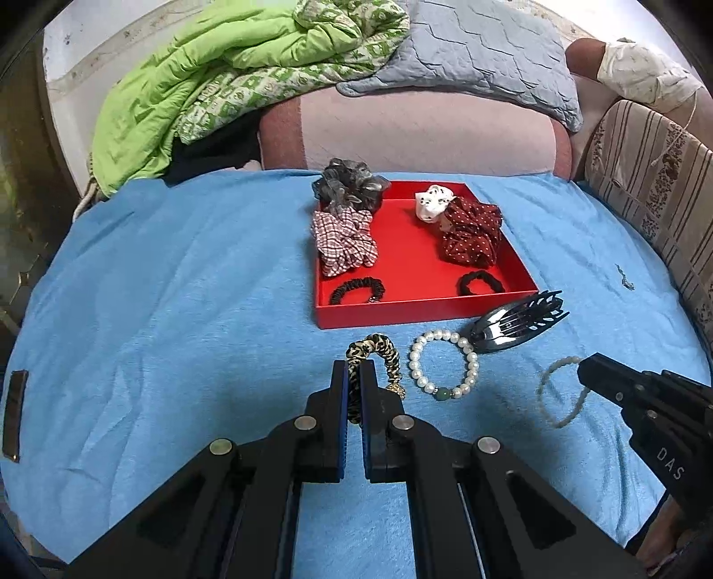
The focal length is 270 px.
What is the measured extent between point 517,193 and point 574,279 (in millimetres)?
247

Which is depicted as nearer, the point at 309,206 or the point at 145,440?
the point at 145,440

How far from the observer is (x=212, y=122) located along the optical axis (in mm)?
431

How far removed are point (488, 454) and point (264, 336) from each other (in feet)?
0.76

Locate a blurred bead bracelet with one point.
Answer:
(559, 392)

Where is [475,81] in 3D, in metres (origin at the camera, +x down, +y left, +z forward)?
(-0.471, -0.263, 0.413)

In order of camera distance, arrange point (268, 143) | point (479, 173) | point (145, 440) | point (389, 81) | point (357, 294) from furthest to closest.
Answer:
point (479, 173), point (268, 143), point (389, 81), point (357, 294), point (145, 440)

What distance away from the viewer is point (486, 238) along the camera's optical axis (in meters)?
0.30

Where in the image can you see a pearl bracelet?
[444,363]

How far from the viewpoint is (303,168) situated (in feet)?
1.69

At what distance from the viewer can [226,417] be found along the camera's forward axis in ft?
0.66

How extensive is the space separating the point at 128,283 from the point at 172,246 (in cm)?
9.2

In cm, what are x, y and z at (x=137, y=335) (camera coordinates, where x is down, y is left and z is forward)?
(4.3, 25.2, 24.4)

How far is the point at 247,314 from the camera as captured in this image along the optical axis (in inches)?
10.70

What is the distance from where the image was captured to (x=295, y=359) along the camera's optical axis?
0.791 feet

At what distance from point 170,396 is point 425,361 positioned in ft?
0.80

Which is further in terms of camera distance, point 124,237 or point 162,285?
point 124,237

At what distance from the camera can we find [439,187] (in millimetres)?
372

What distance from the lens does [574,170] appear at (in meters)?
0.53

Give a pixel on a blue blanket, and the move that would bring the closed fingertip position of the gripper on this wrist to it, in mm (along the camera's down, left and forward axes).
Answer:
(178, 276), offset (-63, 229, 174)

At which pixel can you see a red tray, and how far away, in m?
[419, 312], 0.255 m
